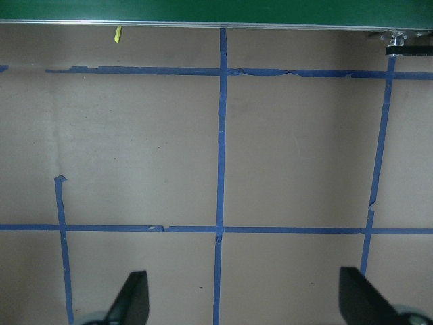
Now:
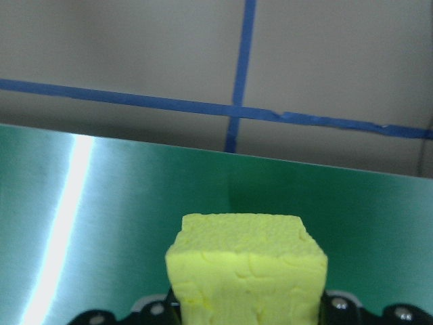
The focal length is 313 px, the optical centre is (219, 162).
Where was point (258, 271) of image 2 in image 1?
out of view
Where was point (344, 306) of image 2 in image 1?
on the gripper
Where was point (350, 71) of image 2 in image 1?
out of view
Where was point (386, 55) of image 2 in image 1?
out of view
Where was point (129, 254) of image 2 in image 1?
out of view
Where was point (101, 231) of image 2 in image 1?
out of view
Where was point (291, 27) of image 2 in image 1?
out of view
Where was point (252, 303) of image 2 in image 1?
out of view
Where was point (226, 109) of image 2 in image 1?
out of view
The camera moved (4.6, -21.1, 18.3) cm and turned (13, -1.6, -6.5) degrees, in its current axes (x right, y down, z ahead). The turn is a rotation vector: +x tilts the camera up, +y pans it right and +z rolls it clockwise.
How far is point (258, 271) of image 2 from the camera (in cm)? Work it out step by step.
Same point in image 1: out of view, so can't triangulate
Depth by eye ≈ 11.7 cm
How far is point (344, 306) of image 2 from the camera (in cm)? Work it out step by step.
Same point in image 1: it moves with the camera, so can't triangulate
Depth by eye ≈ 10.9 cm
